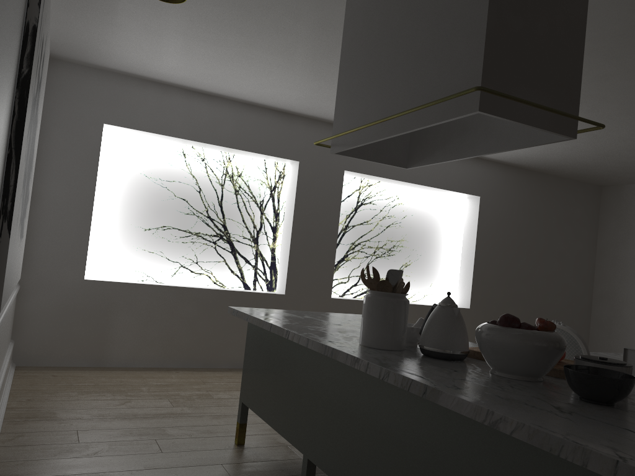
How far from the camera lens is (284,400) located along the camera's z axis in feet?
8.05

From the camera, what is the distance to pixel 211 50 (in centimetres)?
374

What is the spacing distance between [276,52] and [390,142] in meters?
1.55

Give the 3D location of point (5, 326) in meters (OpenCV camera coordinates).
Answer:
(-1.73, 0.49, 3.04)

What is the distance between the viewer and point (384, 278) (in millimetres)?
6103

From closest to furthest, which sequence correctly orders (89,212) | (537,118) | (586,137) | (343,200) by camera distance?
(537,118) < (89,212) < (586,137) < (343,200)

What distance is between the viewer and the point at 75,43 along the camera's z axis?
388 centimetres

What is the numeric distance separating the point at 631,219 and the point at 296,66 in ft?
16.2

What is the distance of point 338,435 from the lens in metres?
2.00

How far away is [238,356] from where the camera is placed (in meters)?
4.94

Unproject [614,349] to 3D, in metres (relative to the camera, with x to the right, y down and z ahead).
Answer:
(3.60, 1.36, 6.68)

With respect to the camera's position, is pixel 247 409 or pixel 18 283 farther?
pixel 18 283

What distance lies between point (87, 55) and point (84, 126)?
21.8 inches

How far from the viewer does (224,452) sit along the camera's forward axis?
2.80 metres

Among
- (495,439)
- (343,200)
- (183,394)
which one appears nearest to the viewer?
(495,439)

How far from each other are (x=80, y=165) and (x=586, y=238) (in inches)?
233

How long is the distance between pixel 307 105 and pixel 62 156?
203 cm

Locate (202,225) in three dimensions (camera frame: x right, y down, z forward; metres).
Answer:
(-1.09, -0.11, 5.20)

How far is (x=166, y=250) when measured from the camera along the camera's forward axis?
5.05 meters

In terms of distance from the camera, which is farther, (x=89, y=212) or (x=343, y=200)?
(x=343, y=200)

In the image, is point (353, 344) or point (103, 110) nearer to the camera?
point (353, 344)

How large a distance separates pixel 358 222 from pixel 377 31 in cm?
390

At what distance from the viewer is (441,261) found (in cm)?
645
